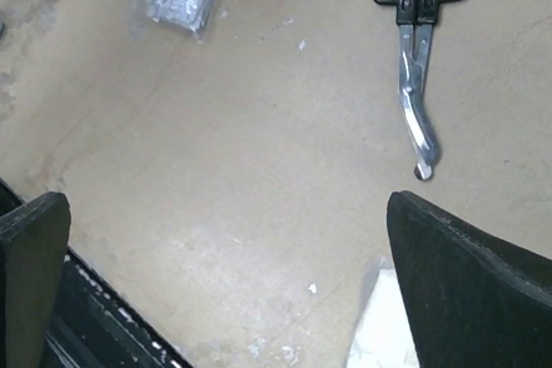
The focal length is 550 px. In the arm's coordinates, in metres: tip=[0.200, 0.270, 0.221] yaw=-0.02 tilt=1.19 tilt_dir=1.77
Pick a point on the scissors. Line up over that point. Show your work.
Scissors: pixel (419, 0)
Where the gripper would land: (393, 243)
Offset right in the image ≈ 0.029 m
Offset up in the image ≈ 0.151 m
Image right, in the arm's axes = (cos(yaw), sin(yaw)) = (cos(-0.02), sin(-0.02)) = (1.000, -0.020)
Image up, in the arm's axes = (-sin(yaw), cos(yaw)) = (0.020, 1.000)
Move = offset right * image right + offset up * image up = 0.029 * (1.000, -0.020) + 0.151 * (0.020, 1.000) = (0.032, 0.150) m
New position = tip + move = (0.200, 0.270) + (0.032, 0.150) = (0.232, 0.420) m
Length of the move = sqrt(0.032^2 + 0.150^2) = 0.153 m
Lined up to begin with (within 0.02 m)? 0.153 >= 0.02, so no
